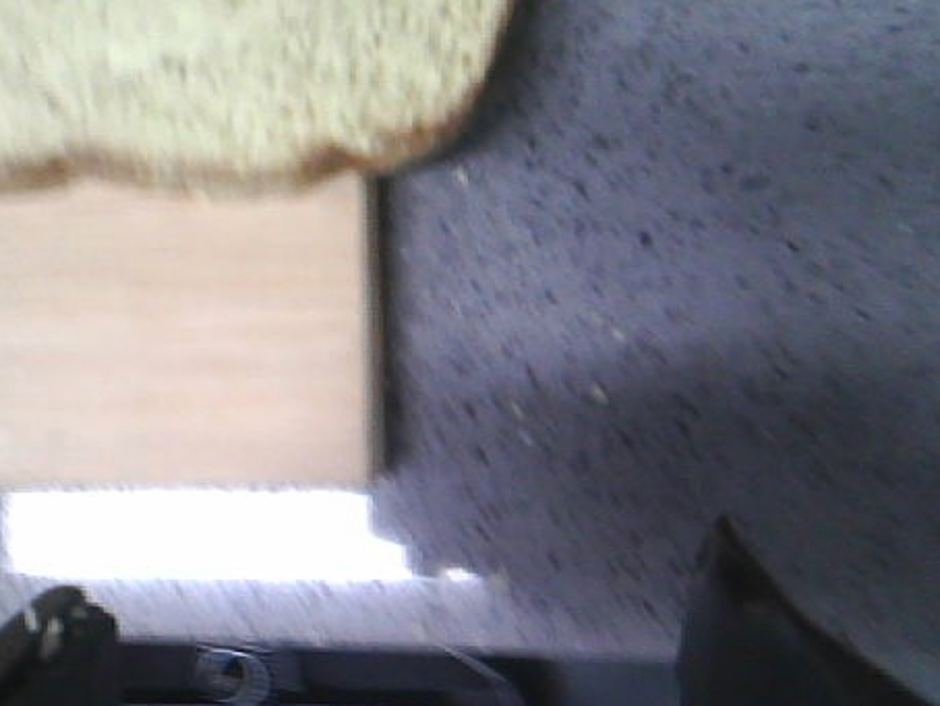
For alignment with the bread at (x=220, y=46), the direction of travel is left.
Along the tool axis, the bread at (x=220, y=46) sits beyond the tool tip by 12 centimeters.
